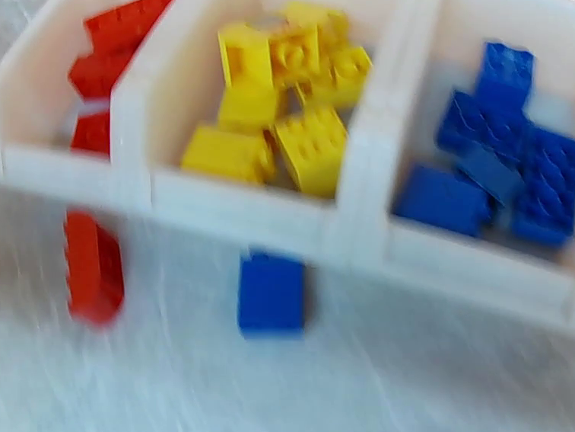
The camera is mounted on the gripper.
[request] Does the dark blue lego at 271,280 measure over 5 centimetres across?
[reply] No
[request] In the picture, does the path from the blue brick at 545,212 to the dark blue lego at 271,280 go down or up?
[reply] Down
[request] From the camera's view, does the yellow brick at 220,153 sit to the right or to the left of the blue brick at 545,212?
[reply] Left
[request] From the yellow brick at 220,153, is the dark blue lego at 271,280 down or up in the frame?
[reply] Down
[request] Which horizontal direction in the frame leads the blue brick at 545,212 to the dark blue lego at 271,280?
[reply] Left
